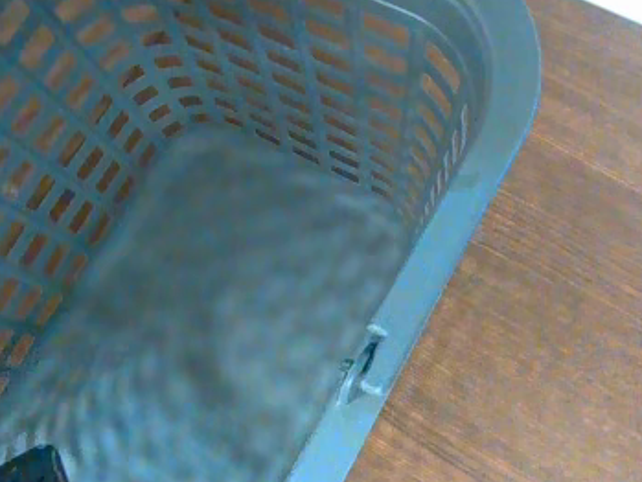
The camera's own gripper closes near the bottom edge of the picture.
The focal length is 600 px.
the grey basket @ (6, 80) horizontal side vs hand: left
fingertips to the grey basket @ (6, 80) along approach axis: 28.8 centimeters
